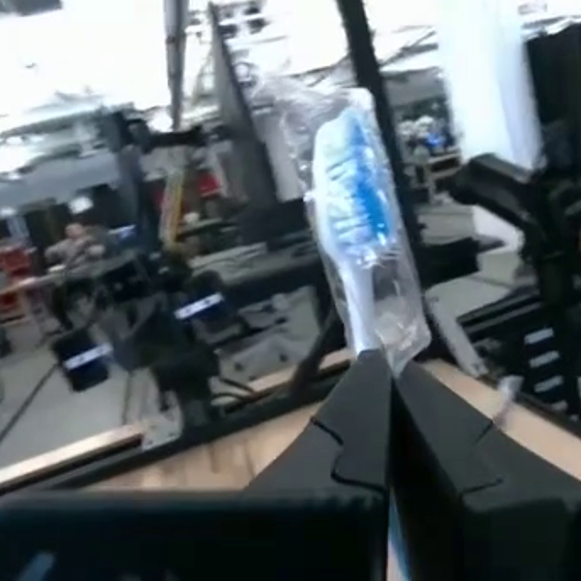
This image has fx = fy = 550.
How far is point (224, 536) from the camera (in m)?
0.036
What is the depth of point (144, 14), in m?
3.692
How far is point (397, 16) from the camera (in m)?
3.415
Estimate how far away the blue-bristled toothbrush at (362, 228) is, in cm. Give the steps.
True span ~ 1.6 cm
Edges: (317, 237), (392, 223)
Apparent span = sqrt((392 - 317)**2 + (237 - 223)**2) = 76 px
Depth = focal length * true span / apparent span = 550 * 1.6 / 76 = 11.6 cm
